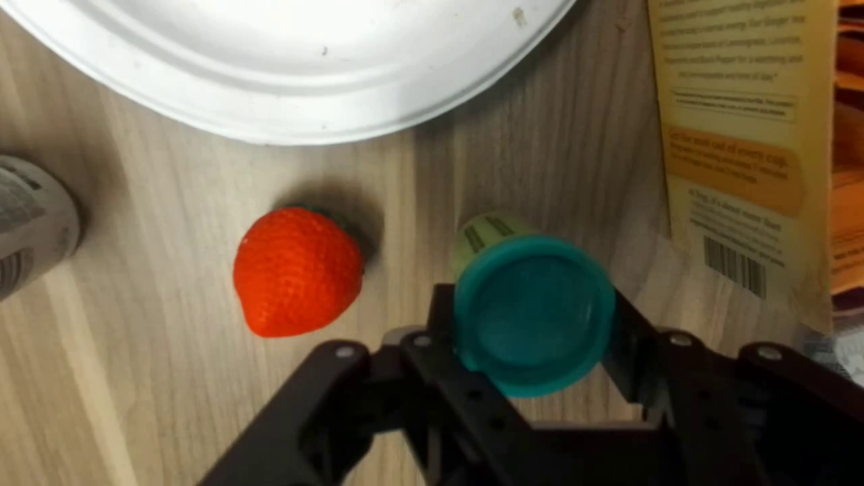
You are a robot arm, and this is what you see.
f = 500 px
To bring the teal-lidded jar toward the red strawberry located at x=297, y=273, should the gripper drag it leftward in the image? -> Yes
Facing the same way as the lens, would the open yellow carton located at x=736, y=135 be off to your right or left? -> Right
Is it false or true that the teal-lidded jar lies on the side of the red strawberry located at x=297, y=273 opposite the left? -> True
